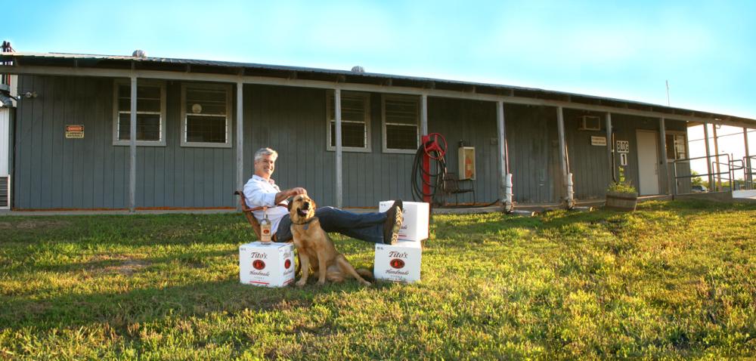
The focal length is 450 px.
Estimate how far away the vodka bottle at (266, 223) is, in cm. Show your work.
Endpoints: (265, 208), (266, 243)
Real size ≈ 28.5 cm
Size in pixels = √((266 - 265)² + (243 - 208)²) = 35 px
Depth = focal length × real size / size in pixels = 450 × 28.5 / 35 = 366.4 cm
